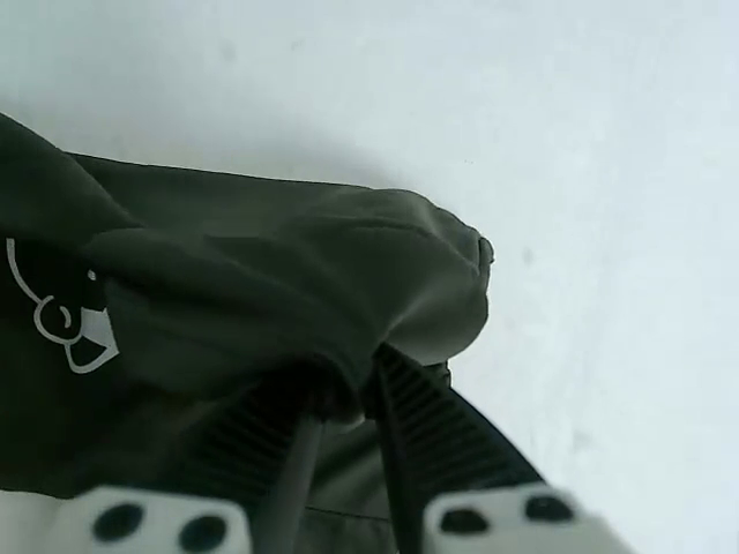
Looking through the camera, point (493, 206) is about 27.3 cm away.
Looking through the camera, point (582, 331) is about 27.4 cm away.
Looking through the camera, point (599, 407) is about 27.4 cm away.
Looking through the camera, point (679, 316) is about 27.6 cm away.
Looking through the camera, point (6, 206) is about 20.5 cm away.
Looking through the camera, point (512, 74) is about 27.4 cm away.
